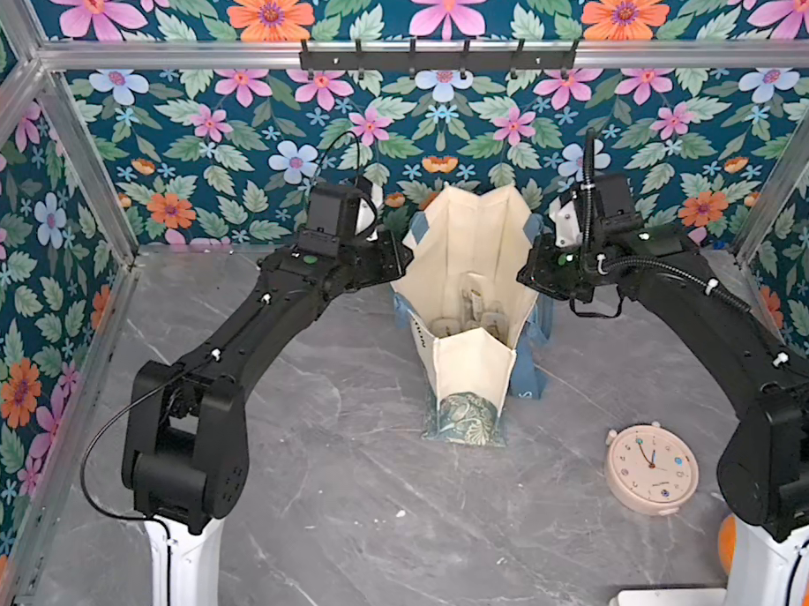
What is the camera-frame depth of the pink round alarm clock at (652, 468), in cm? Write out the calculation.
True size ≈ 13.3 cm
Opposite edges: (652, 423), (652, 513)
Apparent size = 513 − 423 = 90 px
Focal length ≈ 650 px
Distance from the camera = focal length × true size / apparent size = 650 × 13.3 / 90 = 96.1 cm
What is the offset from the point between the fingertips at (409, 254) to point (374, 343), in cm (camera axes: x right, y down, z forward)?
-5.9, 13.9, 14.8
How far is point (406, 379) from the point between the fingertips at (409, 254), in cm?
22.2
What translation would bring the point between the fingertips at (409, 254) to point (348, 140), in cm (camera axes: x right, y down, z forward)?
-10.2, -20.5, 14.6
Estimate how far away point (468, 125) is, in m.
1.07
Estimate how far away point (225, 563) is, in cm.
87.6
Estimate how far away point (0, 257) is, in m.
0.91
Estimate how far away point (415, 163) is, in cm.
112.6
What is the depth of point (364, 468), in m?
0.96
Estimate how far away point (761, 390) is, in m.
0.53
